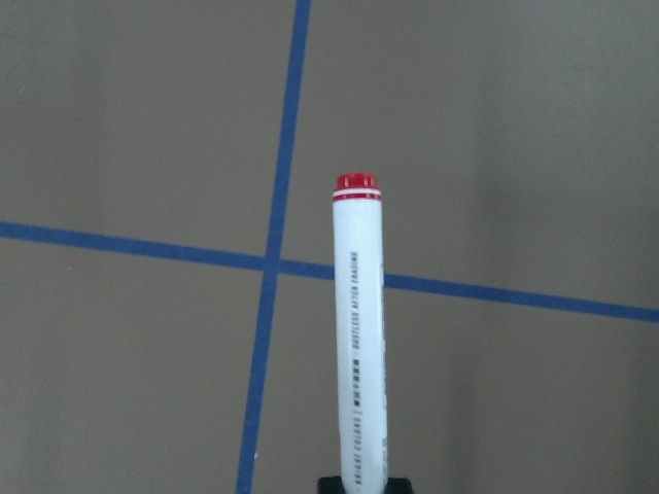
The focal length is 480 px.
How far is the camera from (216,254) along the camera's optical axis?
328mm

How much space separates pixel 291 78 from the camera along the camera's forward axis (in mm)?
341

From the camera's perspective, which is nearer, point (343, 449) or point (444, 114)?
point (343, 449)

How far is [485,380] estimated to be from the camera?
13.83 inches

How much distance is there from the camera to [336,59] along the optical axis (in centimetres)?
34.7

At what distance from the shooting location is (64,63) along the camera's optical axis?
0.320 m

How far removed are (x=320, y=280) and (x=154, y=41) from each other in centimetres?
20.1

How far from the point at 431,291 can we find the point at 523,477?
153 mm

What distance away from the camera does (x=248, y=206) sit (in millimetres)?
332

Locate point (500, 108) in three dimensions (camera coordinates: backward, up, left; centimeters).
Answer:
(-36.4, 10.7, -13.1)

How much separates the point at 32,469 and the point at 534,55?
1.512 feet

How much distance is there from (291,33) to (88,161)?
167 mm

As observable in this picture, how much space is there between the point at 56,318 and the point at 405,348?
23.6cm

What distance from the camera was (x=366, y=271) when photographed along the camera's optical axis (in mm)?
137

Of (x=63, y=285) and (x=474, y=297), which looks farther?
(x=474, y=297)

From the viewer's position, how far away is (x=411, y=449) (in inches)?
13.40

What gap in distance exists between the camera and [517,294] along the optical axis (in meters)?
0.358

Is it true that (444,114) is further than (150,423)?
Yes

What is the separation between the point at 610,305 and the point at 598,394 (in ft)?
0.226

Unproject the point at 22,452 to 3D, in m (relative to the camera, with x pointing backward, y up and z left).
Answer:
(-0.303, -0.130, 0.196)

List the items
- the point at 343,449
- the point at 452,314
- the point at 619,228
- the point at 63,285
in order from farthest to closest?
the point at 619,228 → the point at 452,314 → the point at 63,285 → the point at 343,449

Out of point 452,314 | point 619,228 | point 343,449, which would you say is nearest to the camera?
point 343,449

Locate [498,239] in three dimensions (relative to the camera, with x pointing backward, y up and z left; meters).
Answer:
(-0.358, 0.007, -0.127)
